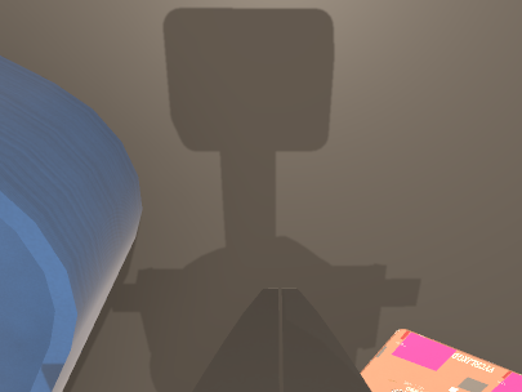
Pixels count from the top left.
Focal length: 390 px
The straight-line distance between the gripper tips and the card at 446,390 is 0.129 m.
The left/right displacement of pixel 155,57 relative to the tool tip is 0.035 m left.
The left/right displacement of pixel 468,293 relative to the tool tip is 0.075 m right.
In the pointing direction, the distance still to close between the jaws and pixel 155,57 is 0.045 m.
